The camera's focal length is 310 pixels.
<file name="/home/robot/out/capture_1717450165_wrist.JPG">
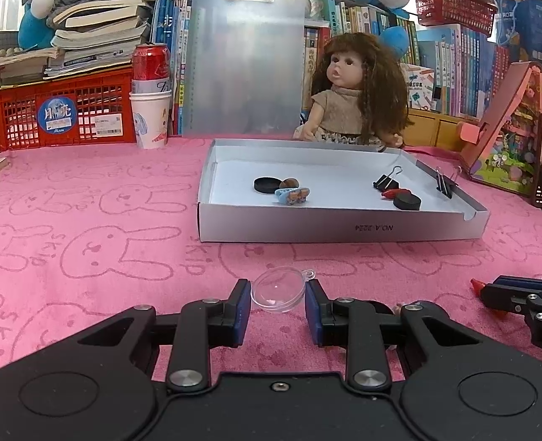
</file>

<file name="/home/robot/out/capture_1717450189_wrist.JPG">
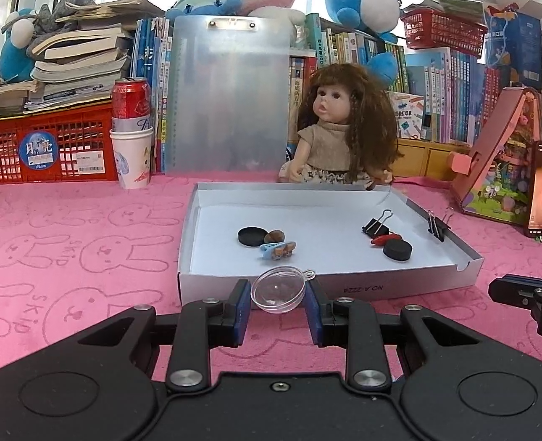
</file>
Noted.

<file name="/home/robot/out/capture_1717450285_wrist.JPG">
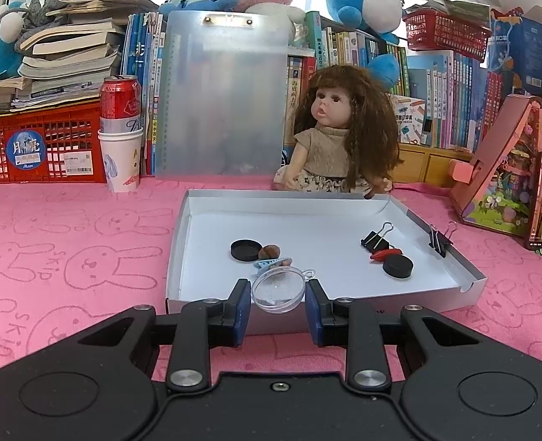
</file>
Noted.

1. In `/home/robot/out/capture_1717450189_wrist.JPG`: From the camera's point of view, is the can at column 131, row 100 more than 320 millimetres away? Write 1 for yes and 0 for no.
1
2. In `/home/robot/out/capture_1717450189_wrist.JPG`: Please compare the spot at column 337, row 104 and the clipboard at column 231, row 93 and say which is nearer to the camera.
Looking at the spot at column 337, row 104 and the clipboard at column 231, row 93, what sits nearer the lens is the spot at column 337, row 104.
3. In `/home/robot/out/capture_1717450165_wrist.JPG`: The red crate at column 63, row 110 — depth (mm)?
The red crate at column 63, row 110 appears at a camera distance of 510 millimetres.
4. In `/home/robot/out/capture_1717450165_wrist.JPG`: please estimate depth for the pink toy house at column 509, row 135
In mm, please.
Along the camera's viewing axis, the pink toy house at column 509, row 135 is 432 millimetres out.
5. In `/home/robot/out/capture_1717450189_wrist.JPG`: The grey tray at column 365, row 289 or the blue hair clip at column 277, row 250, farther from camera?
Comparing the blue hair clip at column 277, row 250 and the grey tray at column 365, row 289, the more distant object is the blue hair clip.
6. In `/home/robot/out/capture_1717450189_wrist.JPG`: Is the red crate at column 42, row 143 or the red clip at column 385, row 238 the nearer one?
The nearer to the camera, of the red crate at column 42, row 143 and the red clip at column 385, row 238, is the red clip.
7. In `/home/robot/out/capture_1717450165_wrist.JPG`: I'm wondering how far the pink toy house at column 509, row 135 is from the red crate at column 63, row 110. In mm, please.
Measured point to point, the red crate at column 63, row 110 and the pink toy house at column 509, row 135 are 863 millimetres apart.
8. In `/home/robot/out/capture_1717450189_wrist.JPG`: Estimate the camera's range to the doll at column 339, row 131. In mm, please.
The estimated depth of the doll at column 339, row 131 from the camera is 501 millimetres.
